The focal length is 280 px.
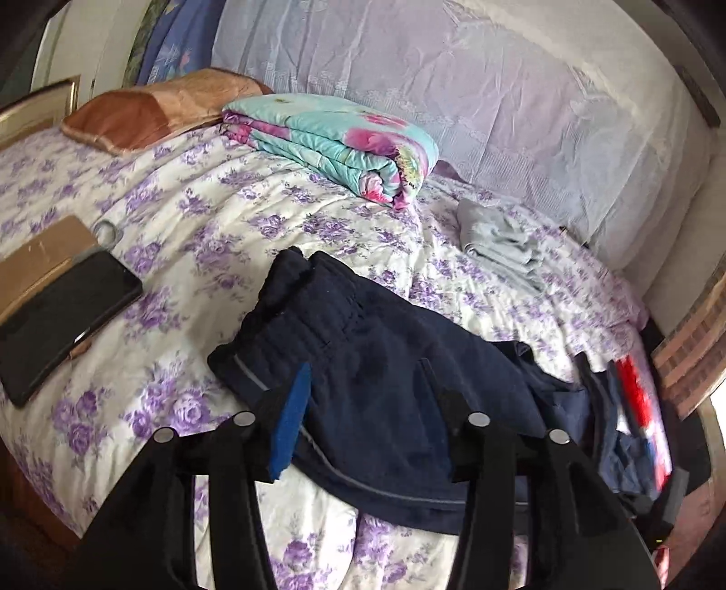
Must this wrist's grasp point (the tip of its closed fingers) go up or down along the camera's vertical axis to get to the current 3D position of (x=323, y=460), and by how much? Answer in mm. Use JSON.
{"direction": "down", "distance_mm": 59}

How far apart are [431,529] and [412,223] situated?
45.2cm

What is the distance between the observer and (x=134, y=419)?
11.5cm

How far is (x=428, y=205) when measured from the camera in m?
0.613

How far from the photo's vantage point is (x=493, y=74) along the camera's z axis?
1.816 feet

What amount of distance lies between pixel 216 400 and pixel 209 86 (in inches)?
29.09

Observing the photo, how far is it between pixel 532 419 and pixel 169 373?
12.86 inches

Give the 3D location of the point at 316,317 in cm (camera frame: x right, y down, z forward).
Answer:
(-2.8, 1.2, 17.8)

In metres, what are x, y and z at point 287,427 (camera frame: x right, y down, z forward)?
(-0.023, 0.040, 0.079)

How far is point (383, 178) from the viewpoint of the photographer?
0.465 metres

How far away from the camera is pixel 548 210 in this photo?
70.4 cm

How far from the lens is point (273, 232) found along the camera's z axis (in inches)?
12.34

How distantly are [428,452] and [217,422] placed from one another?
6.00 inches

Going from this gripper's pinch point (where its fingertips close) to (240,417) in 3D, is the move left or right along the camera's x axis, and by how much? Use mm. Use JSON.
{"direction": "left", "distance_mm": 37}

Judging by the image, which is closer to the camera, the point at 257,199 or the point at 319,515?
the point at 319,515

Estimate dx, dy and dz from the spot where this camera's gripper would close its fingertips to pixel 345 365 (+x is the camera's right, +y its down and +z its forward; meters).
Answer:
(-0.010, 0.010, 0.054)

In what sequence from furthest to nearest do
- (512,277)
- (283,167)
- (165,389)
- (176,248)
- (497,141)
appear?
(497,141), (512,277), (283,167), (176,248), (165,389)

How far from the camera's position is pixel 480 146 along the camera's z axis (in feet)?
2.337

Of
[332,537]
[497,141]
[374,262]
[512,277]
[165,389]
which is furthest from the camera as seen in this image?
[497,141]

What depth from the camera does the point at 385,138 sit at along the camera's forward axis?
445 mm

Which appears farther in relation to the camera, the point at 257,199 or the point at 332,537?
the point at 257,199

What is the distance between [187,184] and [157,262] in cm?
14.5

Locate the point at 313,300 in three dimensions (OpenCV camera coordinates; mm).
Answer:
(-31, 2, 179)

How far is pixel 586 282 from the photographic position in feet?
2.263

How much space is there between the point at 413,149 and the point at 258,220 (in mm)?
363

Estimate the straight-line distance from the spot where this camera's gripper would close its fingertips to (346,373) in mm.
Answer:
56

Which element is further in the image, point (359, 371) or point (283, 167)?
point (283, 167)
